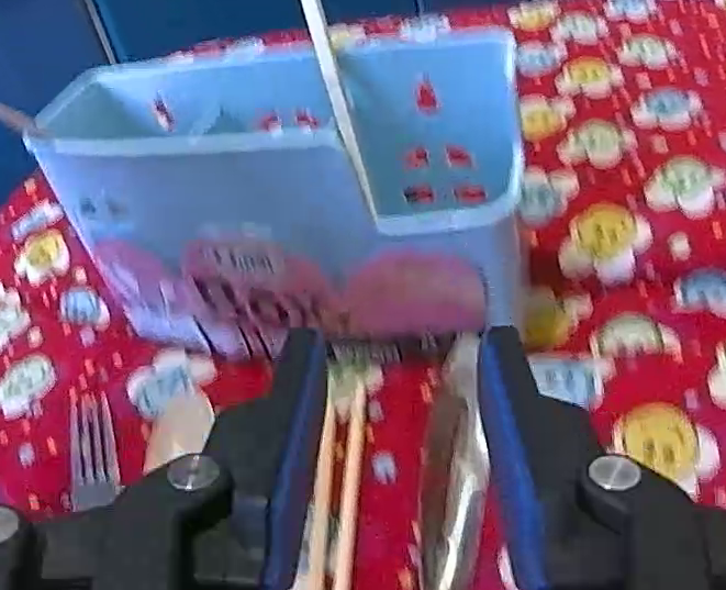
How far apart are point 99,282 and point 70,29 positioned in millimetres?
442

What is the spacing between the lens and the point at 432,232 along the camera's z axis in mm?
214

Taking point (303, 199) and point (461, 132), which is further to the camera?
point (461, 132)

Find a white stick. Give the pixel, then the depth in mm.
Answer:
[315, 8], 234 mm

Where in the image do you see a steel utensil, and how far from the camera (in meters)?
[449, 490], 0.212 meters

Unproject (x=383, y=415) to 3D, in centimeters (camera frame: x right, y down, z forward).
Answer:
(0.7, 4.5, 24.5)

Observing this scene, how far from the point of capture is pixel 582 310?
28.1cm

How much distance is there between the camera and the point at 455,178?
0.881ft

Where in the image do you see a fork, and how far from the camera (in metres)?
(96, 447), 0.263 metres

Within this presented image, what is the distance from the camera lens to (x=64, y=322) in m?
0.344

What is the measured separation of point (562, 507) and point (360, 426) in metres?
0.162

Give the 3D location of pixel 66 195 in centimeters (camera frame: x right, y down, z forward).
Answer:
(-12.2, -3.7, 25.5)

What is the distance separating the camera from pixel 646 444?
20.6 centimetres

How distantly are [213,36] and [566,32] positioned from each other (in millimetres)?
505

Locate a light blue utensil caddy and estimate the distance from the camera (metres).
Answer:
[286, 184], 0.209 metres

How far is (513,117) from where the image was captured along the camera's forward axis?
22.0cm

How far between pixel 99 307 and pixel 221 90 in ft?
0.513

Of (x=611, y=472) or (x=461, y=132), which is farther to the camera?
(x=461, y=132)

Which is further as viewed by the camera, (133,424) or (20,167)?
(20,167)

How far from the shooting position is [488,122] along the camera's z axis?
24.5 cm

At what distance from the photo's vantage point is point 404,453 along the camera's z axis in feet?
0.756
